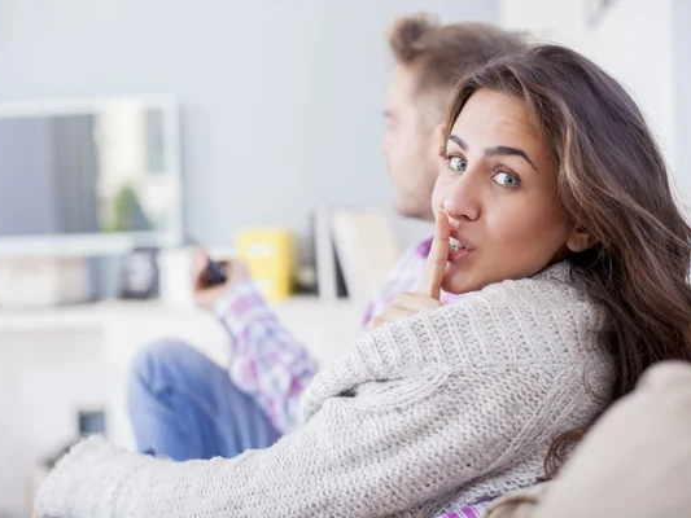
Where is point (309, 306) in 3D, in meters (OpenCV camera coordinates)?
(-0.09, 0.12, 2.16)

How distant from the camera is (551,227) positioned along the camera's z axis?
32.0 inches

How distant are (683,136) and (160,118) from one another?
1.67 m

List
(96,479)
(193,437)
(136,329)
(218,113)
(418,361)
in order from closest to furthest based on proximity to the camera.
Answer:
(418,361) < (96,479) < (193,437) < (136,329) < (218,113)

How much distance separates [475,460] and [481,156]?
0.94 ft

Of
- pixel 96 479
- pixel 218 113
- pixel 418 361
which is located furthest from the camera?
pixel 218 113

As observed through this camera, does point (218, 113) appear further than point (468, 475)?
Yes

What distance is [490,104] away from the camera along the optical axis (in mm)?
823

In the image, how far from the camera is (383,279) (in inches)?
86.2

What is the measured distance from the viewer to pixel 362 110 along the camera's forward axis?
2.54m

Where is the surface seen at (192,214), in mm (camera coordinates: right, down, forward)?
(-475, -139, 2599)

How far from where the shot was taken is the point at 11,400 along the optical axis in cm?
264

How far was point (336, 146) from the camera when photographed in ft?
8.38

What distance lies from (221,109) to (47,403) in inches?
42.4

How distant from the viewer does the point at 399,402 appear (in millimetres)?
682

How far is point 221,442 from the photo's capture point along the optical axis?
4.57 feet

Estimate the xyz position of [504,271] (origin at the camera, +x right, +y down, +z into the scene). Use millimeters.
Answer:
(154, 12, 817)

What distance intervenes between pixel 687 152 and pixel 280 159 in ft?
4.99

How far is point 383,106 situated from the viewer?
100.0 inches

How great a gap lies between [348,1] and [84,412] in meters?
1.52

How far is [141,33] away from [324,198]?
0.78 m

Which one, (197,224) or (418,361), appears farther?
(197,224)

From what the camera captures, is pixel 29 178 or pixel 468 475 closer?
pixel 468 475
